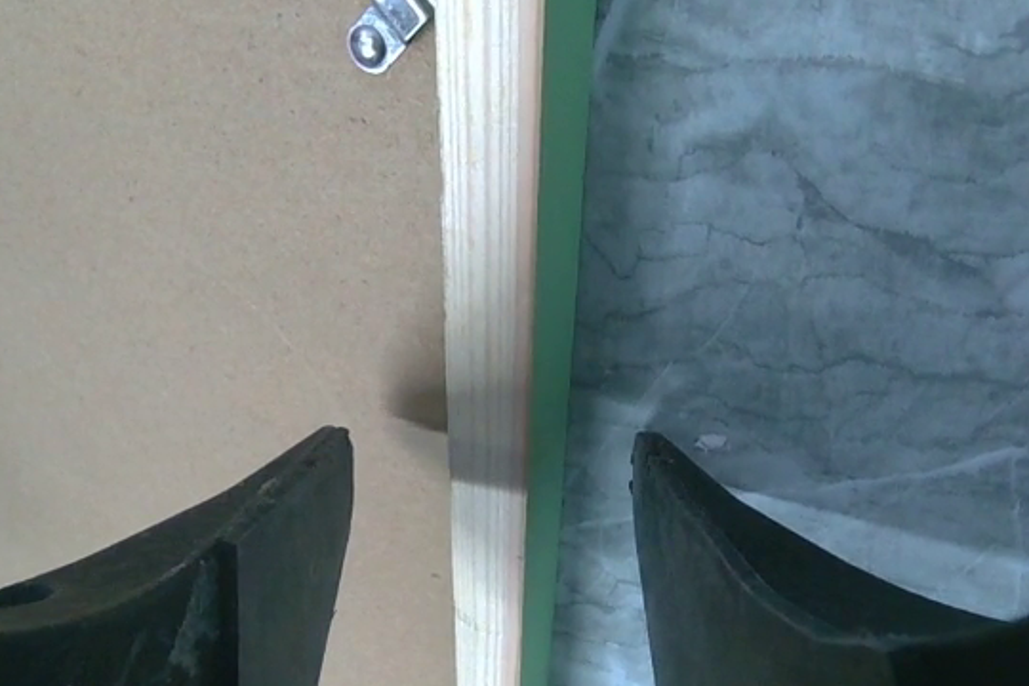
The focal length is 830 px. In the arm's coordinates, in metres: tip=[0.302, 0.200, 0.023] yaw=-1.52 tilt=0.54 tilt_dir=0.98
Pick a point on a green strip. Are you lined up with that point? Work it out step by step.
Green strip: pixel (555, 303)
Spot straight below the gripper: (490, 446)
Gap right in the picture ≈ 0.009 m
Gap up in the picture ≈ 0.028 m
Picture right, in the arm's axes = (cos(yaw), sin(yaw)) = (cos(-1.52), sin(-1.52)) = (0.051, -0.999)
Picture up, in the arm's axes = (-sin(yaw), cos(yaw)) = (0.999, 0.051)
Move = gap right × picture right + gap up × picture up = 0.009 × (0.051, -0.999) + 0.028 × (0.999, 0.051) = (0.028, -0.008) m
New position = tip + move = (0.302, 0.200) + (0.028, -0.008) = (0.330, 0.192) m
Distance to move = √(0.028² + (-0.008)²) = 0.029 m
Lined up (within 0.02 m)? 0.029 ≥ 0.02, so no
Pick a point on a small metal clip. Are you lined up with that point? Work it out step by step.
Small metal clip: pixel (397, 14)
Spot straight below the gripper: (490, 446)
Gap right in the picture ≈ -0.017 m
Gap up in the picture ≈ 0.071 m
Picture right, in the arm's axes = (cos(yaw), sin(yaw)) = (cos(-1.52), sin(-1.52)) = (0.051, -0.999)
Picture up, in the arm's axes = (-sin(yaw), cos(yaw)) = (0.999, 0.051)
Move = gap right × picture right + gap up × picture up = -0.017 × (0.051, -0.999) + 0.071 × (0.999, 0.051) = (0.070, 0.021) m
New position = tip + move = (0.302, 0.200) + (0.070, 0.021) = (0.372, 0.221) m
Distance to move = √(0.070² + 0.021²) = 0.073 m
Lined up (within 0.02 m)? 0.073 ≥ 0.02, so no
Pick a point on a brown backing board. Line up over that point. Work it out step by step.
Brown backing board: pixel (71, 183)
Spot straight below the gripper: (490, 446)
Gap right in the picture ≈ -0.104 m
Gap up in the picture ≈ 0.031 m
Picture right, in the arm's axes = (cos(yaw), sin(yaw)) = (cos(-1.52), sin(-1.52)) = (0.051, -0.999)
Picture up, in the arm's axes = (-sin(yaw), cos(yaw)) = (0.999, 0.051)
Move = gap right × picture right + gap up × picture up = -0.104 × (0.051, -0.999) + 0.031 × (0.999, 0.051) = (0.026, 0.105) m
New position = tip + move = (0.302, 0.200) + (0.026, 0.105) = (0.328, 0.305) m
Distance to move = √(0.026² + 0.105²) = 0.108 m
Lined up to begin with (within 0.02 m)? 0.108 ≥ 0.02, so no
